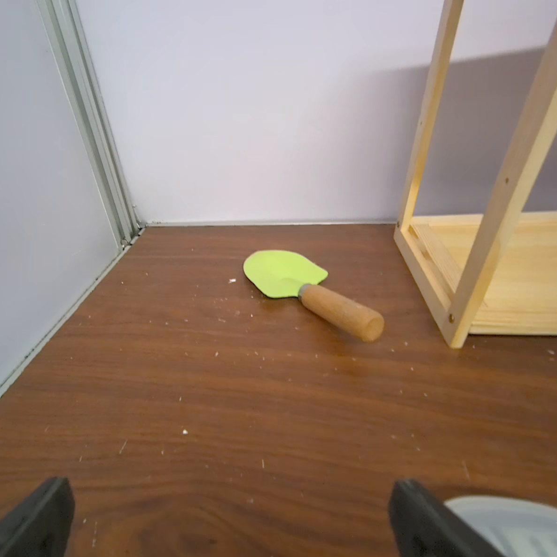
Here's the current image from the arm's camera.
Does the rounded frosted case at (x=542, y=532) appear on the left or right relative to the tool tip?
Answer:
right
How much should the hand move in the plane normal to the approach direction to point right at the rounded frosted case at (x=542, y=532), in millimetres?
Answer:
right 146 mm; down 70 mm
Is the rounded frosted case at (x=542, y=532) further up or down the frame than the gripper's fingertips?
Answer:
down
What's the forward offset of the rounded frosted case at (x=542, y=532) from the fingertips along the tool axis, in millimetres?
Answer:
about 23 mm
